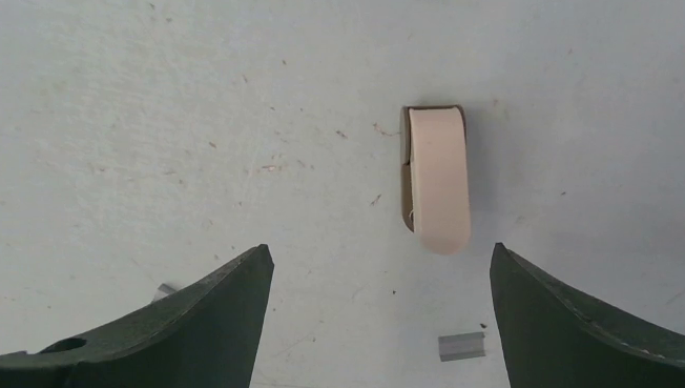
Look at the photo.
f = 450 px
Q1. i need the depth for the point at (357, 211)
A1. 23.3 centimeters

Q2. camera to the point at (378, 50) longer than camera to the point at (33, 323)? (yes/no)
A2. No

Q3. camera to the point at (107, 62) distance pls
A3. 21.7 centimeters

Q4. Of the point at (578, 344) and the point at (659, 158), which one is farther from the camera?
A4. The point at (659, 158)

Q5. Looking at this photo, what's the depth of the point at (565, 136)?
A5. 21.7 centimeters

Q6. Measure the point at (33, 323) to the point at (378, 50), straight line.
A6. 23.5 centimeters

